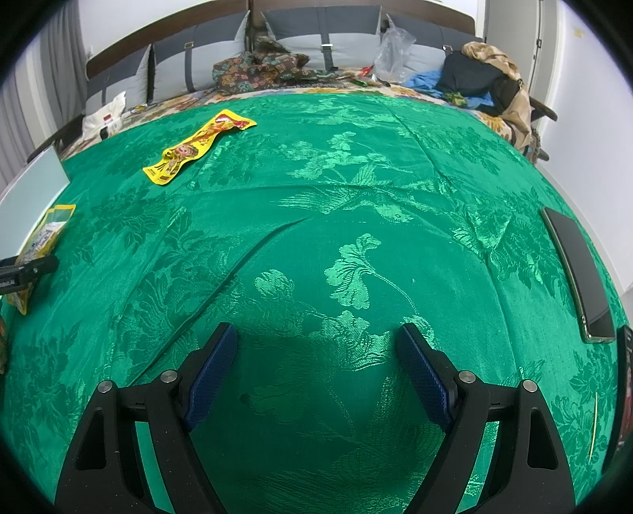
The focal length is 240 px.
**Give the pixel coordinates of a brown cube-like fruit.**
not in the image

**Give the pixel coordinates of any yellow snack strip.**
(198, 146)

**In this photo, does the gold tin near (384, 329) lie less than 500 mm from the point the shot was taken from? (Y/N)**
gold tin not visible

